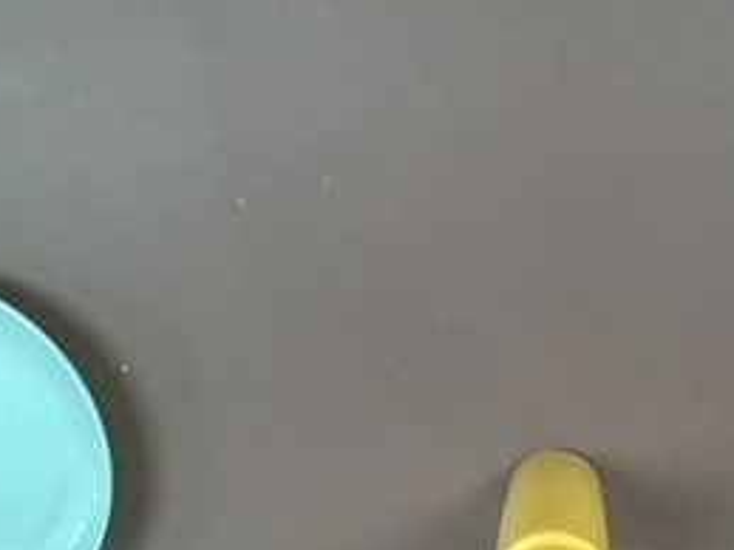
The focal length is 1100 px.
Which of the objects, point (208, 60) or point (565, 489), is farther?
point (208, 60)

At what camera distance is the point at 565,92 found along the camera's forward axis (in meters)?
0.530

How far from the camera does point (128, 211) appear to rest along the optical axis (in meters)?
0.576

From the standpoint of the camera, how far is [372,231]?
0.555m

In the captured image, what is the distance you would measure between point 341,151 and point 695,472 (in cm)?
23.8

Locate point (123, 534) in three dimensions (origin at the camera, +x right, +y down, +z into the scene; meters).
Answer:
(-0.128, 0.139, 0.598)

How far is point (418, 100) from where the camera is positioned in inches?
21.39

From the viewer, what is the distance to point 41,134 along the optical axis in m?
0.579

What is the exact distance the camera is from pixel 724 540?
53.9 cm

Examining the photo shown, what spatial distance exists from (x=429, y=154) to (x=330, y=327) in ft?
0.326

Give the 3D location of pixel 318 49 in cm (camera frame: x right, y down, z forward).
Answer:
(-2.0, -10.5, 54.9)

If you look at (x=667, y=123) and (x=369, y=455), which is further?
(x=369, y=455)

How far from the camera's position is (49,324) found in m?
0.590

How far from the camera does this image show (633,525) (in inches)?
21.54

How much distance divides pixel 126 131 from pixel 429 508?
0.239 metres

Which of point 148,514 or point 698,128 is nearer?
point 698,128

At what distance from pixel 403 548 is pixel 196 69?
10.19 inches
